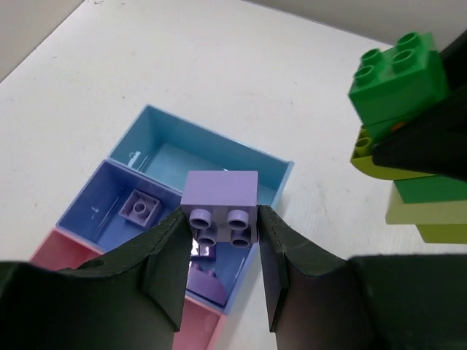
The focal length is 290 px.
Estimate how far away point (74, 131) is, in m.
0.37
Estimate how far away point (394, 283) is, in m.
0.03
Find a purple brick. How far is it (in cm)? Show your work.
Pixel: (220, 200)
Opposite edges: (182, 208), (256, 209)
Apparent size = √((256 − 182)² + (209 − 208)²) = 74 px
True size ≈ 3.1 cm
Distance = focal length × true size ÷ apparent size = 290 × 3.1 ÷ 74 = 12.1 cm
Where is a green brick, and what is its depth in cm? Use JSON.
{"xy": [401, 80], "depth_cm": 11.3}
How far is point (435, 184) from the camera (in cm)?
14.2
